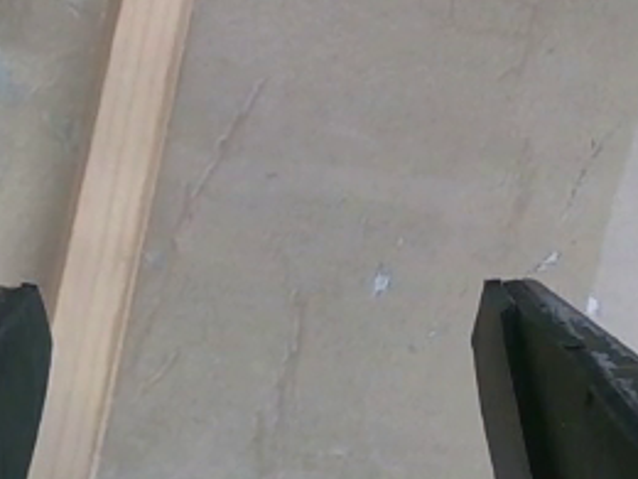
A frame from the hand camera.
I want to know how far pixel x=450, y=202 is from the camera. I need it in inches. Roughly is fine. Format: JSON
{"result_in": 12}
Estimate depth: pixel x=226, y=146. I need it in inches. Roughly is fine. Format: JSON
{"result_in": 11}
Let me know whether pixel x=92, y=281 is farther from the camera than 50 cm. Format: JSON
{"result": false}
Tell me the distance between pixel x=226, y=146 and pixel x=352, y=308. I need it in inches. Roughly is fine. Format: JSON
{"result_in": 2}
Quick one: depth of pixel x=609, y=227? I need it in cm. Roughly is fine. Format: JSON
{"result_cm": 32}
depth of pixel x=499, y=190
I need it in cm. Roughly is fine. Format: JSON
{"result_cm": 31}
